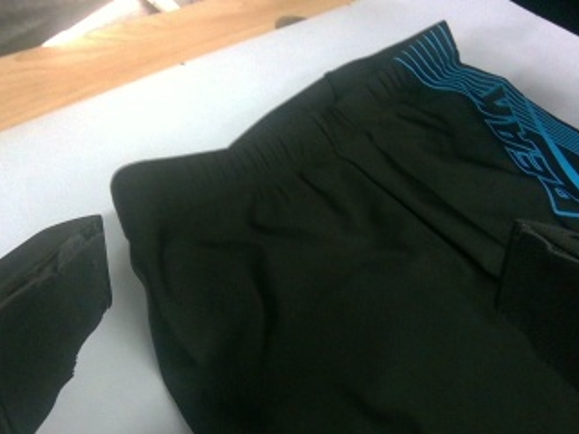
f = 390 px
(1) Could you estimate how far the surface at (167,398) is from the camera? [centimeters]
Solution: 15.2 centimetres
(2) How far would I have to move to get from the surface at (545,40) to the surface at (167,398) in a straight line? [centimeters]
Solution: 48.8 centimetres
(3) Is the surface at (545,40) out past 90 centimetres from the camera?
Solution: no
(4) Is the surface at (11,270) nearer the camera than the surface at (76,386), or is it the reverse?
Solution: the surface at (11,270)
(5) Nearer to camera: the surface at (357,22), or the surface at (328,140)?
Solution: the surface at (328,140)
